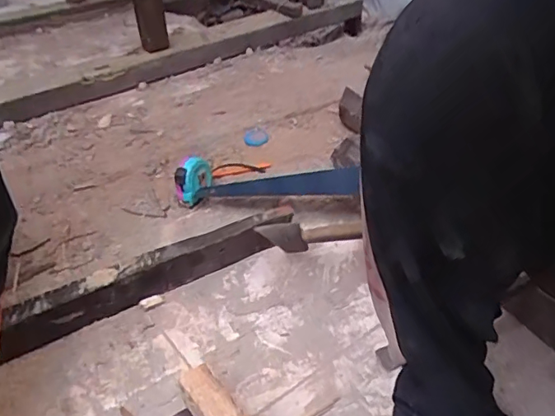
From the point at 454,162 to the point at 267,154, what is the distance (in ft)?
2.54

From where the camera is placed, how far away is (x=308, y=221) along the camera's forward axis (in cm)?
88.8

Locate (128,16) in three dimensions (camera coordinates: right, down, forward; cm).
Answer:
(-53.1, -67.8, 180.7)

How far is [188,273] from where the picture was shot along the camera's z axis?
2.472ft

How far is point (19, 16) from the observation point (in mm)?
1851

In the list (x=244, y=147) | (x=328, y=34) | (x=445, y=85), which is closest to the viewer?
(x=445, y=85)

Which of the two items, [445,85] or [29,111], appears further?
[29,111]

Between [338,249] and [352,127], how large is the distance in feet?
1.29

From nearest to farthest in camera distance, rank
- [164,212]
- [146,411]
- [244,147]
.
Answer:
[146,411]
[164,212]
[244,147]

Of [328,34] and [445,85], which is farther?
[328,34]

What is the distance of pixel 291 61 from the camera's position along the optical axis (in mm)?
1464

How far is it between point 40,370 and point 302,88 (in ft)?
2.89

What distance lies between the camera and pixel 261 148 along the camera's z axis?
3.525 ft

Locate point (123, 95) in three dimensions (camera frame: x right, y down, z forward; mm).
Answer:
(-401, -294, 1327)

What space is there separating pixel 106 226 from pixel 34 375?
0.31m

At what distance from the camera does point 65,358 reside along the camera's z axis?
2.182ft

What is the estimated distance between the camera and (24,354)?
0.66 metres

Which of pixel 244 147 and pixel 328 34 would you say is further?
pixel 328 34

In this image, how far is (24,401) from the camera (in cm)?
61.2

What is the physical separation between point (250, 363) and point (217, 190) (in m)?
0.35

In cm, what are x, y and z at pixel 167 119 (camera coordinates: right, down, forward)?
(-25.9, -20.8, 120.0)

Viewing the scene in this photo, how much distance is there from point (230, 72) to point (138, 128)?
1.158 ft

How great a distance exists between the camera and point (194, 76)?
4.561ft
